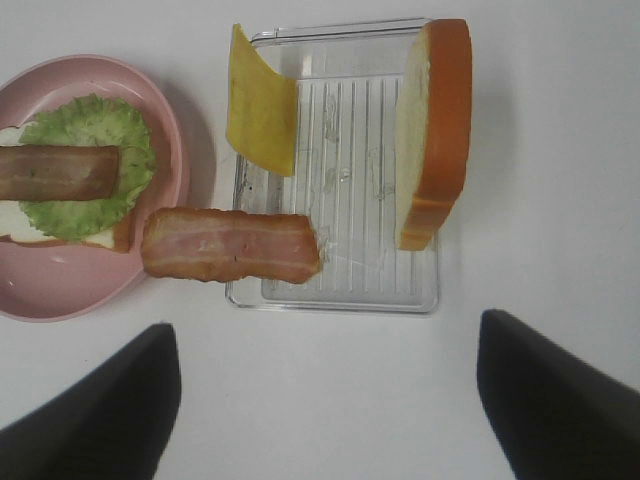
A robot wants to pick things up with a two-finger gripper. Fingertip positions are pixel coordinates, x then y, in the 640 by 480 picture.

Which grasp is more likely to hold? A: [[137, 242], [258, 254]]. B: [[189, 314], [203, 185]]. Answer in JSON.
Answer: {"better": "B", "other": "slips"}

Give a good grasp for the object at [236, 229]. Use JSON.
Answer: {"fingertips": [[185, 309], [220, 185]]}

